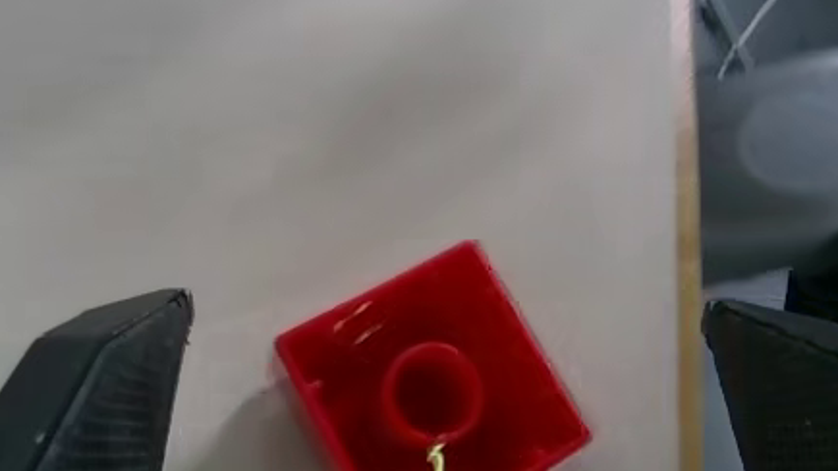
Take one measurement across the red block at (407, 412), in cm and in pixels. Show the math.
Physical size ≈ 3.2 cm
Edges: (328, 457), (533, 343)
Size in pixels = √((533 - 328)² + (457 - 343)²) = 235 px
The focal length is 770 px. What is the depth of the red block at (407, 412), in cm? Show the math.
Depth = focal length · physical size / size in pixels = 770 · 3.2 / 235 = 10.5 cm
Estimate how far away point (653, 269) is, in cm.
14.3
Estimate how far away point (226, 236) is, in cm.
12.8
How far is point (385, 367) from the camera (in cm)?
11.1
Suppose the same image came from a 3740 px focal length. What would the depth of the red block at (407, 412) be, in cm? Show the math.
Depth = focal length · physical size / size in pixels = 3740 · 3.2 / 235 = 50.9 cm
